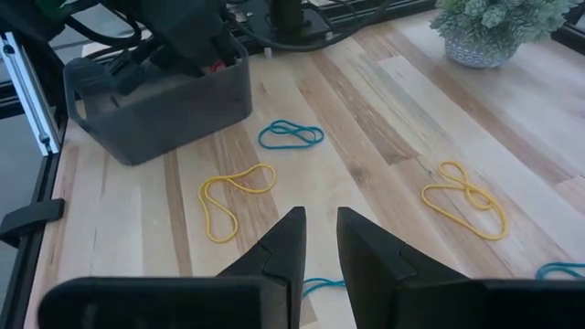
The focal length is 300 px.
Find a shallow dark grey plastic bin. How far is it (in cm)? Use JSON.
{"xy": [179, 108], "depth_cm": 32.5}
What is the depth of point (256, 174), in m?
0.332
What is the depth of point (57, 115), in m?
0.416
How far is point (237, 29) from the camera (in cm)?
50.9
